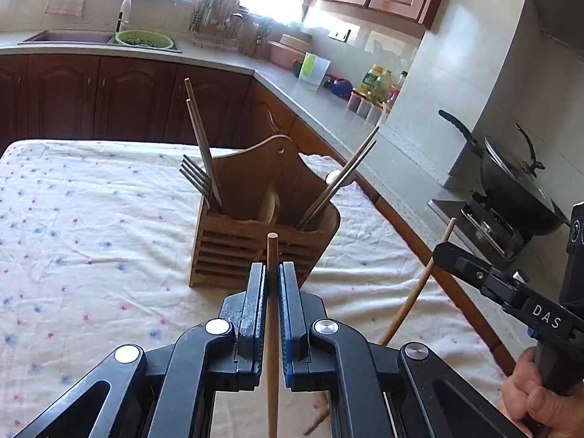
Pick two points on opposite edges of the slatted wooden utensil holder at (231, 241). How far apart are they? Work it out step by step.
Physical size: about 14.4 cm
Edges: (201, 206), (339, 222)
Size in pixels = sqrt((339 - 201)^2 + (222 - 206)^2) = 139 px
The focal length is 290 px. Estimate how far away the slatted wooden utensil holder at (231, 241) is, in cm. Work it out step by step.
Depth = focal length * physical size / size in pixels = 290 * 14.4 / 139 = 30.0 cm
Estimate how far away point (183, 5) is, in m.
1.397
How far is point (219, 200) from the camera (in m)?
0.282
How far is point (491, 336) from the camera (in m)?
0.379
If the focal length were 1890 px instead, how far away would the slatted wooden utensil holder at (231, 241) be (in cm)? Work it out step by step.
Depth = focal length * physical size / size in pixels = 1890 * 14.4 / 139 = 195.8 cm
